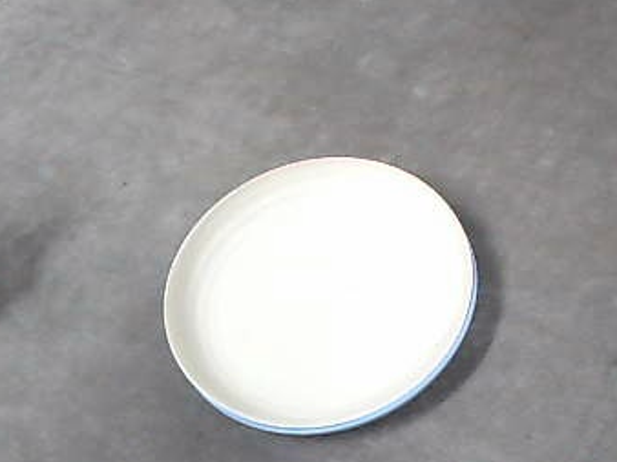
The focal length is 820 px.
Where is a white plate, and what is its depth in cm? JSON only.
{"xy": [320, 296], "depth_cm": 54.1}
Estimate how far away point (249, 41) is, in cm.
72.1
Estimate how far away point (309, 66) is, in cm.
68.3
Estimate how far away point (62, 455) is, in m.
0.542
